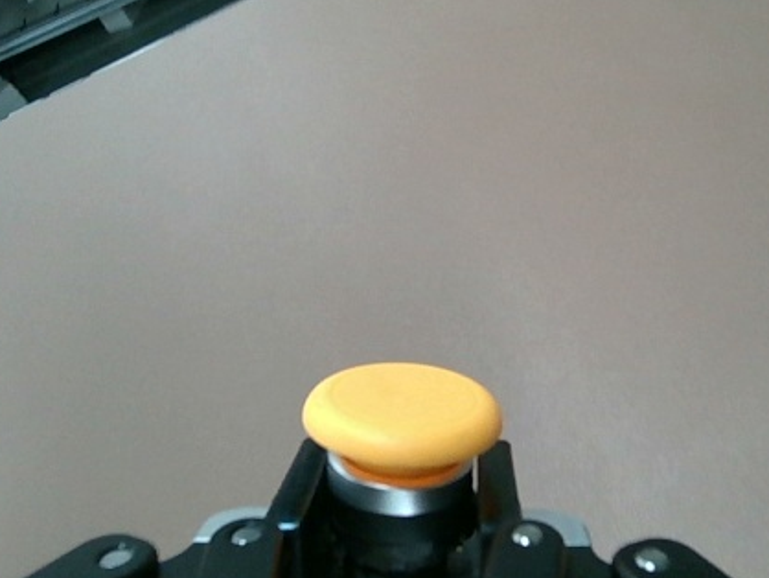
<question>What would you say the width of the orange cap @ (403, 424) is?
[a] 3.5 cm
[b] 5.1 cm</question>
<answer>[a]</answer>
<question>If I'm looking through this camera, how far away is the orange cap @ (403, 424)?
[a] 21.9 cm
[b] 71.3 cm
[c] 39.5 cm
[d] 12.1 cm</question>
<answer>[d]</answer>
